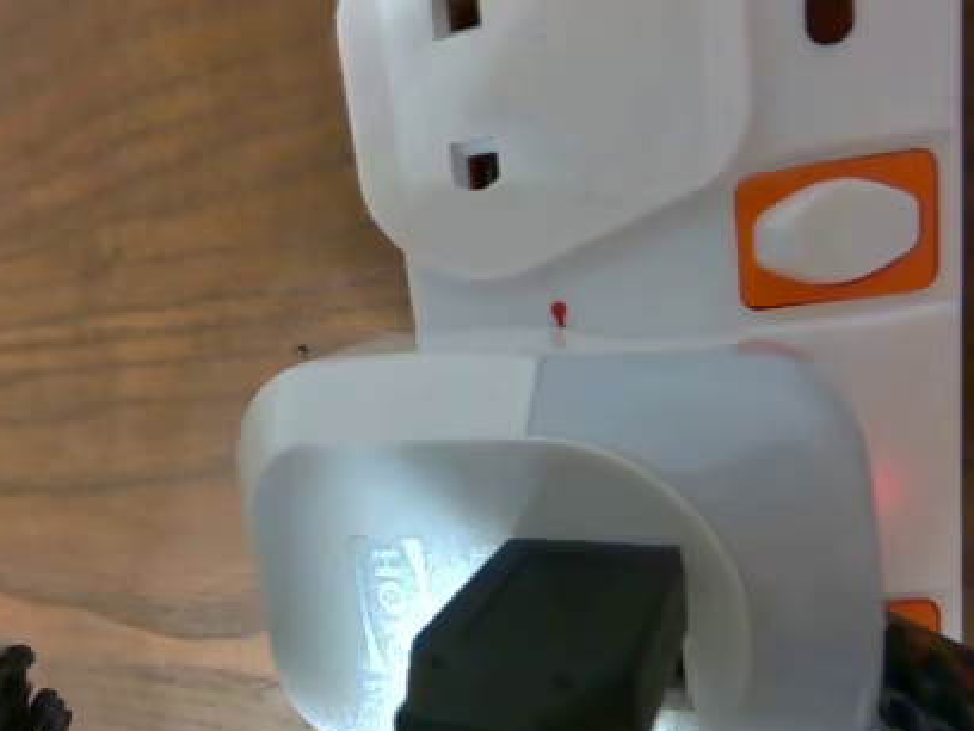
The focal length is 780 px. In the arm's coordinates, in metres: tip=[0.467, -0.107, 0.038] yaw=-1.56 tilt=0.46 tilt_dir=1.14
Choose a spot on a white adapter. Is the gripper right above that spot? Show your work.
White adapter: pixel (662, 149)
Where the gripper would land: (385, 692)
Gap right in the image ≈ 0.026 m
Gap up in the image ≈ 0.064 m
Image right, in the arm's axes = (cos(yaw), sin(yaw)) = (cos(-1.56), sin(-1.56)) = (0.011, -1.000)
Image up, in the arm's axes = (-sin(yaw), cos(yaw)) = (1.000, 0.011)
Move = gap right × image right + gap up × image up = 0.026 × (0.011, -1.000) + 0.064 × (1.000, 0.011) = (0.064, -0.025) m
New position = tip + move = (0.467, -0.107) + (0.064, -0.025) = (0.531, -0.132) m
Length of the move = √(0.064² + (-0.025)²) = 0.069 m
Lined up (within 0.02 m)? 0.069 ≥ 0.02, so no
